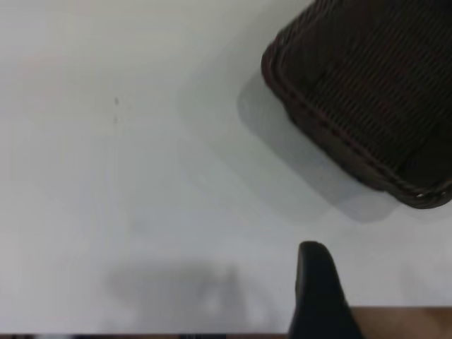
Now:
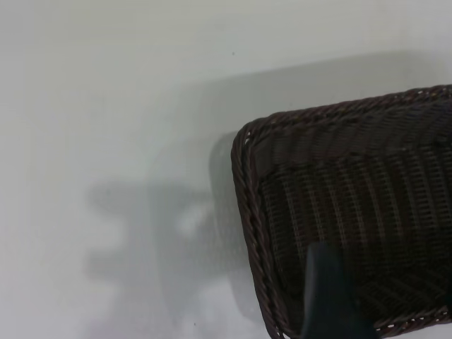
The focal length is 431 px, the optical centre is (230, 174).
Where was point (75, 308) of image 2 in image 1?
[172, 81]
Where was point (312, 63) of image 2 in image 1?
out of view
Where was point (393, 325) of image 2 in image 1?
out of view
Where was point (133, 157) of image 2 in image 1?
out of view
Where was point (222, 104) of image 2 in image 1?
out of view
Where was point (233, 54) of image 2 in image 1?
out of view
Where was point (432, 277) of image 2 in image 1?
out of view
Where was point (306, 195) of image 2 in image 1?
[403, 25]
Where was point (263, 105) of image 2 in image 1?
out of view
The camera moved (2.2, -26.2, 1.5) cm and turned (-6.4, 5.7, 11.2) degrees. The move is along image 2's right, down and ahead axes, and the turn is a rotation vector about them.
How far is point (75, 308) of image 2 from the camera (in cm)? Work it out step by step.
In image 1: (172, 81)
Lens distortion: small
Without the rotation = (172, 81) rotated by (6.4, -5.7, -11.2) degrees = (103, 45)
Parallax in y = 45 - 308 = -263 px
Pixels from centre = 45 - 174 = -129 px
Depth = (focal length * move down - pixels from centre * move ahead) / parallax = (431 * (-26.2) - (-129) * 1.5) / (-263) = (-11292.2 - (-193.5)) / (-263) = -11098.7 / (-263) = 42.2 cm
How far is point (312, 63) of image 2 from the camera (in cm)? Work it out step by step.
In image 1: out of view, so can't triangulate
Depth: about 49.1 cm
